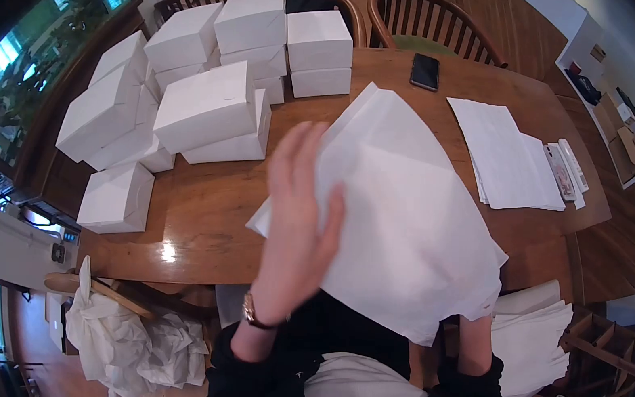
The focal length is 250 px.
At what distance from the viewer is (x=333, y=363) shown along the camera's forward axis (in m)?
0.341

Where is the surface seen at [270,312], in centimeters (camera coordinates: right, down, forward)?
(-4.3, 10.4, 20.8)

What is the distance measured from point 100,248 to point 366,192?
56.2 cm

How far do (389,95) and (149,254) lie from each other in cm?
47.7

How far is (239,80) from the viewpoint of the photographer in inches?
13.85

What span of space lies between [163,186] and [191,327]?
1.350 feet

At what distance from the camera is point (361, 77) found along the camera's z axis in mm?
562

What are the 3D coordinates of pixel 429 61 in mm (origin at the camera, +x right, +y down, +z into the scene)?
(323, -401, 587)

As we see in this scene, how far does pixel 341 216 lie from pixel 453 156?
37.2 centimetres

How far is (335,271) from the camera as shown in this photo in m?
0.256

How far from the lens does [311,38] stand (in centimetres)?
40.8

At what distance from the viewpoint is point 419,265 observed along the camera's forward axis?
0.854 feet

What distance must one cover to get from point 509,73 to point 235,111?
101.2cm

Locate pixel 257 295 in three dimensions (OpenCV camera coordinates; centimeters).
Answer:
(-5.7, 9.1, 21.8)

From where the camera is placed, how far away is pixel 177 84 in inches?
14.46

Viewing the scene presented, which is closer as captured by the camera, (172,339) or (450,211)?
(450,211)

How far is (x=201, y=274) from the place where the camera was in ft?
1.210

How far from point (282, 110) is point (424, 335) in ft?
1.646

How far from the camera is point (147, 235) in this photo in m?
0.400
